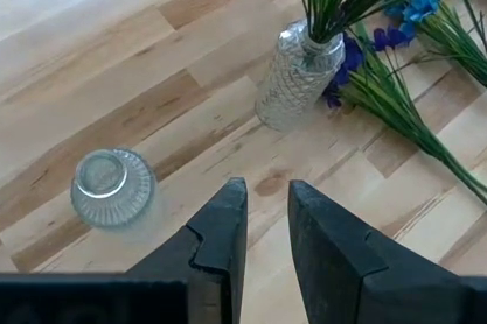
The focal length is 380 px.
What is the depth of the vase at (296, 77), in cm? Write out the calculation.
Real size ≈ 4.7 cm
Edges: (270, 67), (323, 88)
Apparent size = √((323 - 270)² + (88 - 67)²) = 57 px
Depth = focal length · real size / apparent size = 380 · 4.7 / 57 = 31.3 cm
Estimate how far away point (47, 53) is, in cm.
39.3
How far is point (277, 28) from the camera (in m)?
0.44
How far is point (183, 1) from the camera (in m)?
0.44
